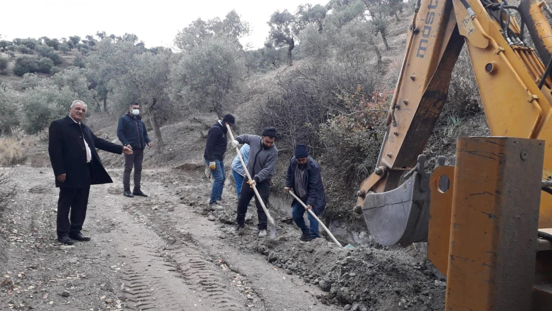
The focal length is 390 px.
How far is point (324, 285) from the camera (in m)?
4.617
